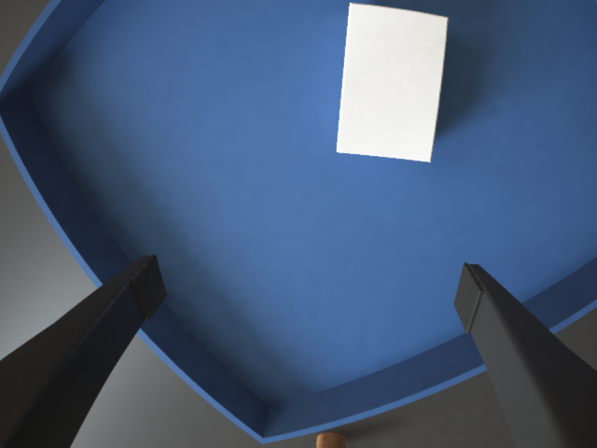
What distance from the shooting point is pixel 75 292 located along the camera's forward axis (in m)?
0.213

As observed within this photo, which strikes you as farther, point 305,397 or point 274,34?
point 305,397

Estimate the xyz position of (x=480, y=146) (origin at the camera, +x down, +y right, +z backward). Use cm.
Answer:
(-3.7, 8.5, -13.7)

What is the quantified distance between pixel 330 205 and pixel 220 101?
2.84 inches

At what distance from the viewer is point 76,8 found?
11.7cm

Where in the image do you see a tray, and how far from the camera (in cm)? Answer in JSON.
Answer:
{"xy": [322, 233], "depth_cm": 16.5}

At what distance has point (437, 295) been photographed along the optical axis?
17.2 cm

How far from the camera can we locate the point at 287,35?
5.10 inches

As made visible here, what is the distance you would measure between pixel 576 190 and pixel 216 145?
19.3 centimetres

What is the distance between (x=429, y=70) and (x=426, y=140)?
0.027 meters

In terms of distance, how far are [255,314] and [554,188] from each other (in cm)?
18.4

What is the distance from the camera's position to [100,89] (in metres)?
0.148

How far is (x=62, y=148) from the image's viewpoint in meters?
0.164

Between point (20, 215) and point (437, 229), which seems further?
point (20, 215)

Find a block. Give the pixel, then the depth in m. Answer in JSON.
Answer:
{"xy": [391, 82], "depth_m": 0.111}

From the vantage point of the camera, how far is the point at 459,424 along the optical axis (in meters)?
0.226

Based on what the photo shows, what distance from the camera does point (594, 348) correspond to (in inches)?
7.16

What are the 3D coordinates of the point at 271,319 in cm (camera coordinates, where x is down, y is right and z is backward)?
(5.6, -1.6, -19.1)

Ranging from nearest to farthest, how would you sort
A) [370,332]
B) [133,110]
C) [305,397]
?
[133,110] → [370,332] → [305,397]
